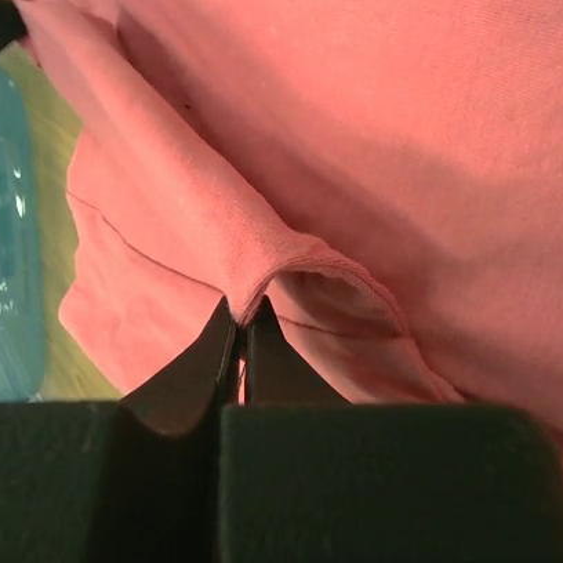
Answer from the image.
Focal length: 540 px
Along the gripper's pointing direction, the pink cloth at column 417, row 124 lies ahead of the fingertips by 24 mm.
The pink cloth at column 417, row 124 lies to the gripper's right.
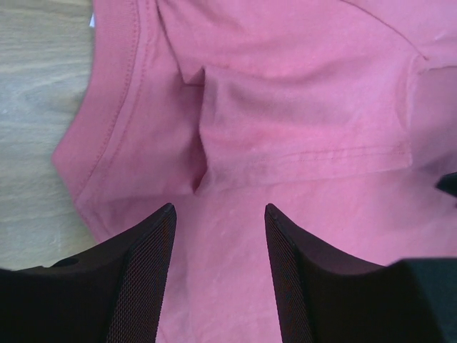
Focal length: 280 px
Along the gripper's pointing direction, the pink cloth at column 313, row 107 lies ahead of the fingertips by 88 mm.
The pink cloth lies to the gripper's right.
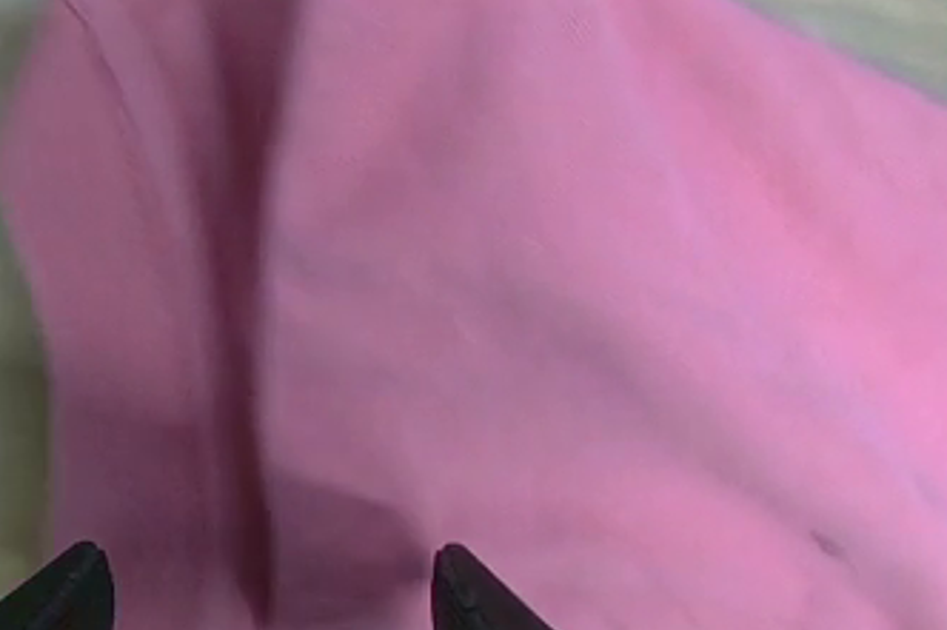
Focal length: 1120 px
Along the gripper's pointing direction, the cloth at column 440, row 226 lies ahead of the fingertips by 36 mm.
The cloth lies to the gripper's right.
